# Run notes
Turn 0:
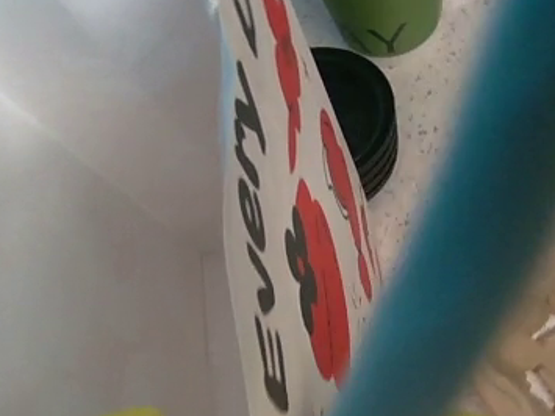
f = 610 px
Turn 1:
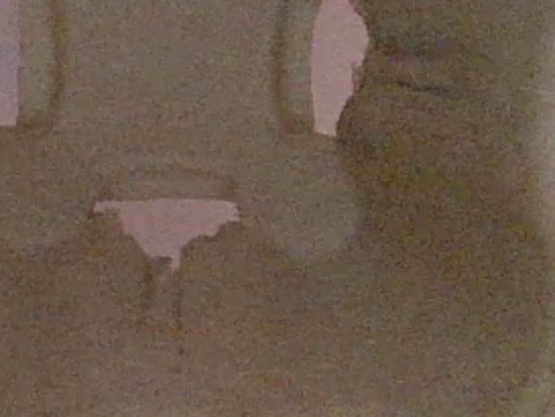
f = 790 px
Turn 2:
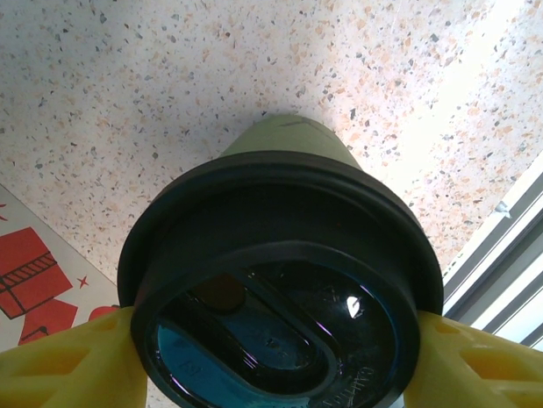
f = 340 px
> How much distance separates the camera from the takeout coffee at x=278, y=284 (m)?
0.078m from the camera.
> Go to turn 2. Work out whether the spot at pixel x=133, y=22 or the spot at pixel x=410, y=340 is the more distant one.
It would be the spot at pixel x=133, y=22.
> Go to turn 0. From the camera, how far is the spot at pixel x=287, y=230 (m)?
0.126m from the camera.
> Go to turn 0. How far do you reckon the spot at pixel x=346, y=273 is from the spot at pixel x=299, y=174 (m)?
Estimated: 0.050m.
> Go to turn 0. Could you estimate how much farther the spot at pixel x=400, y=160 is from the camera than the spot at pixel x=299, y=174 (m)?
About 0.220m further away.
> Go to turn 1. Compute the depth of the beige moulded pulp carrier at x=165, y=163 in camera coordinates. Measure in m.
0.111m, roughly.
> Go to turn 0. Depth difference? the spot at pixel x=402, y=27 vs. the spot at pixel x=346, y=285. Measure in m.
The spot at pixel x=402, y=27 is farther by 0.171m.
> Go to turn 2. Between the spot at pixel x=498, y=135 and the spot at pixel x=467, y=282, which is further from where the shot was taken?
The spot at pixel x=467, y=282 is more distant.
